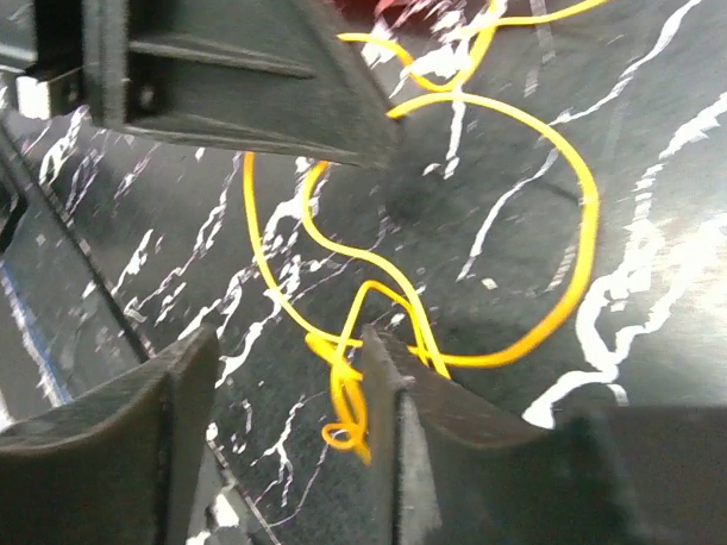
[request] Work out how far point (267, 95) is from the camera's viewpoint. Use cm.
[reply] approximately 14.2 centimeters
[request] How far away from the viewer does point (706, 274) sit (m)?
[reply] approximately 0.151 meters
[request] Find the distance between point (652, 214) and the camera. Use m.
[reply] approximately 0.160 meters
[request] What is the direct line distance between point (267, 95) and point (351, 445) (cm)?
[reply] approximately 12.9 centimeters
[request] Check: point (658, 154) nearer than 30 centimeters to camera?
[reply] yes
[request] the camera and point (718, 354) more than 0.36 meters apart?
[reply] no
